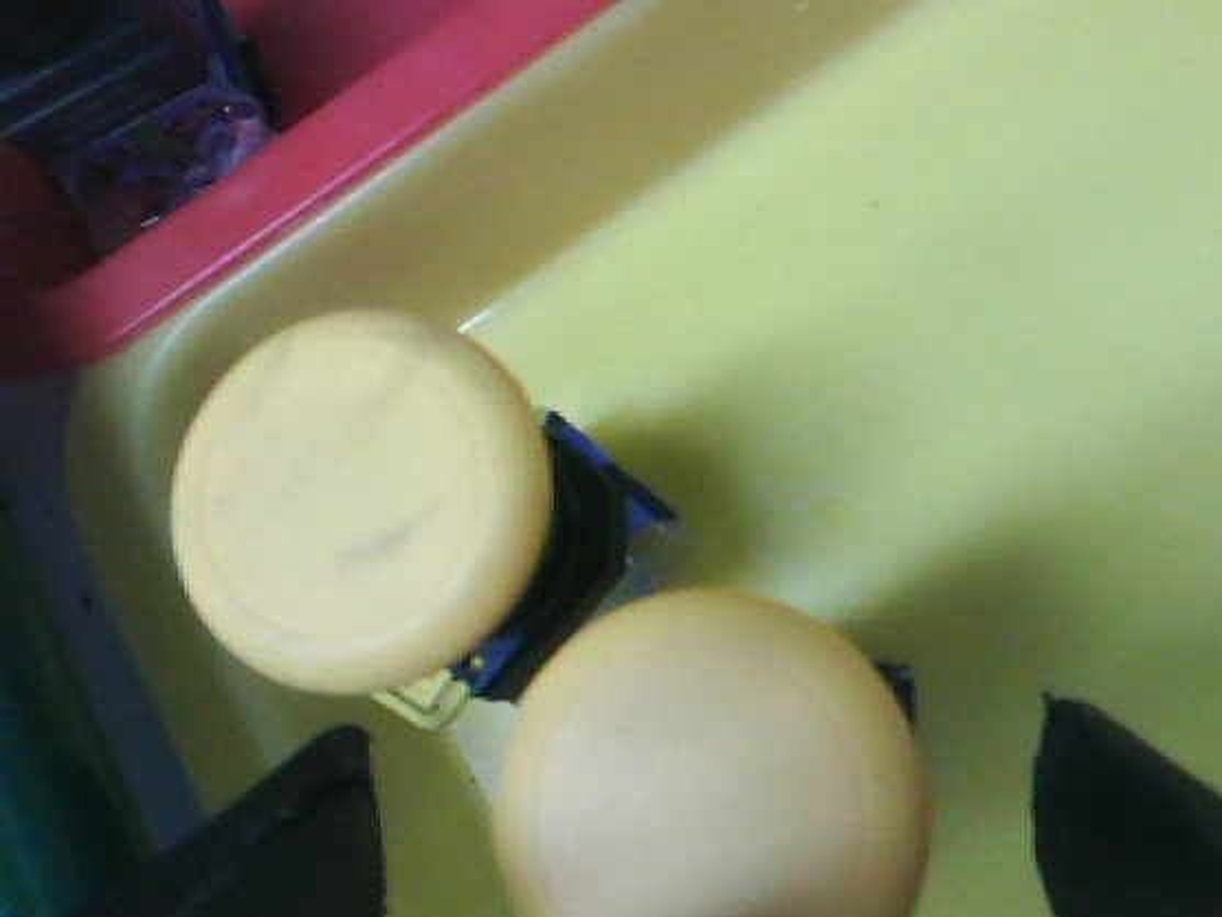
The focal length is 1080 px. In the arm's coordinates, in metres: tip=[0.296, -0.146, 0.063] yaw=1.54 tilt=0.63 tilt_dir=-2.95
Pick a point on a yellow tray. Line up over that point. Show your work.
Yellow tray: at (1102, 330)
Where the gripper would land: (724, 799)
Gap right in the picture ≈ 0.054 m
Gap up in the picture ≈ 0.071 m
Picture right, in the arm's axes = (cos(yaw), sin(yaw)) = (cos(1.54), sin(1.54)) = (0.031, 1.000)
Picture up, in the arm's axes = (-sin(yaw), cos(yaw)) = (-1.000, 0.031)
Move = gap right × picture right + gap up × picture up = 0.054 × (0.031, 1.000) + 0.071 × (-1.000, 0.031) = (-0.069, 0.056) m
Target = tip + move = (0.296, -0.146) + (-0.069, 0.056) = (0.227, -0.090) m
Length of the move = √((-0.069)² + 0.056²) = 0.089 m
Lined up already (within 0.02 m)? 0.089 ≥ 0.02, so no
